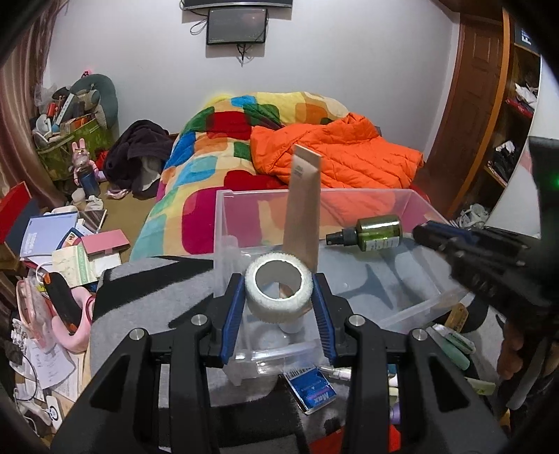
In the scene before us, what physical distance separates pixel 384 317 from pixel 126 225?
77.0 cm

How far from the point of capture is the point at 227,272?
0.483 ft

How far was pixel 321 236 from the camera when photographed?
26.3 centimetres

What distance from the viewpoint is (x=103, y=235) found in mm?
496

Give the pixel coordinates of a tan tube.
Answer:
(303, 210)

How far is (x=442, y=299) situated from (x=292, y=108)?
32.19 inches

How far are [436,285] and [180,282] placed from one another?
0.314 meters

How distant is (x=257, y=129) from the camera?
654 mm

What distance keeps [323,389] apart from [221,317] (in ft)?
0.386

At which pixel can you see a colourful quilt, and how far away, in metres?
(210, 168), 0.548 metres

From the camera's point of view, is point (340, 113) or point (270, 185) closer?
point (270, 185)

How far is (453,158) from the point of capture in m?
1.573

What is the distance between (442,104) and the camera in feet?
5.011

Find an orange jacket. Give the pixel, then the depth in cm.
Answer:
[342,154], 51.5 cm

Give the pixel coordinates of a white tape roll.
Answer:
[278, 287]

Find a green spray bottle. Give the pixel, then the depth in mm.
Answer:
(370,233), 238 mm

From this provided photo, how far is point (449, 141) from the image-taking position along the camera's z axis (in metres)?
1.590

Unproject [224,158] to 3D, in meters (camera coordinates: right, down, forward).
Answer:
(-0.159, -0.196, 0.588)

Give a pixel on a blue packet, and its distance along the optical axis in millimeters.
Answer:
(311,388), 130 millimeters

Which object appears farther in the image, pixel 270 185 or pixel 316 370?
pixel 270 185

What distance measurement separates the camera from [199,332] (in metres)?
0.068

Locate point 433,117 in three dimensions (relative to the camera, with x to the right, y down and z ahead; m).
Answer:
(1.699, -1.189, 1.691)

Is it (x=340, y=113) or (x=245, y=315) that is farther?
(x=340, y=113)
